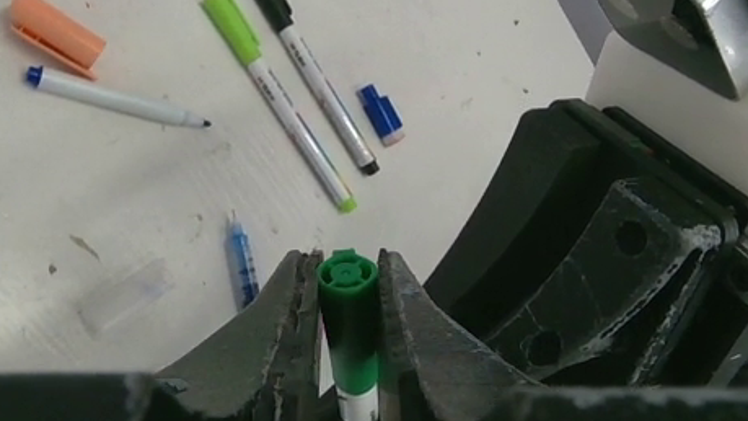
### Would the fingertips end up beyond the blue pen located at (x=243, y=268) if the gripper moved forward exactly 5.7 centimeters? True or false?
false

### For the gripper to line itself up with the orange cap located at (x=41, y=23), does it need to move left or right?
left

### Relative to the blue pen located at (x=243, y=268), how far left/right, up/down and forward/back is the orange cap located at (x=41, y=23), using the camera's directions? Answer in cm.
7.9 centimeters left, 11.0 centimeters up and 4.6 centimeters back

